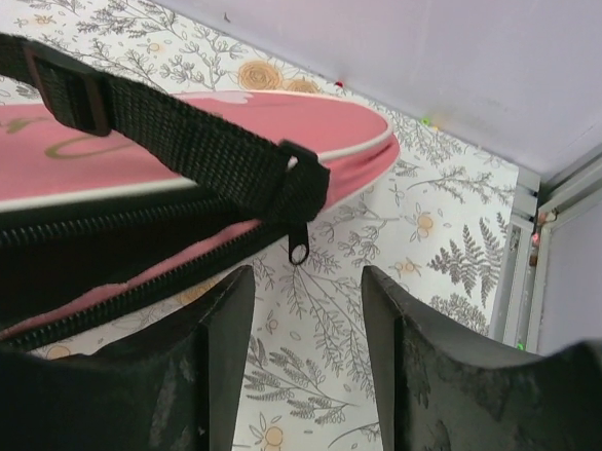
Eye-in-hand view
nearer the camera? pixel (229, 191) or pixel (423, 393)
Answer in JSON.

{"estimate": "pixel (423, 393)"}

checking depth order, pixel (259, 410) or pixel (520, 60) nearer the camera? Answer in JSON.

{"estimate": "pixel (259, 410)"}

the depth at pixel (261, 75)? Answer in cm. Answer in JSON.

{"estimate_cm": 36.4}

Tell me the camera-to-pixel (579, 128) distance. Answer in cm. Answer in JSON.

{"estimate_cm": 33.4}

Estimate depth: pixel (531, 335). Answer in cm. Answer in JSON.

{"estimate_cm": 31.7}

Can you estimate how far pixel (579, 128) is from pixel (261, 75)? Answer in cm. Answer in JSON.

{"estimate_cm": 28.0}

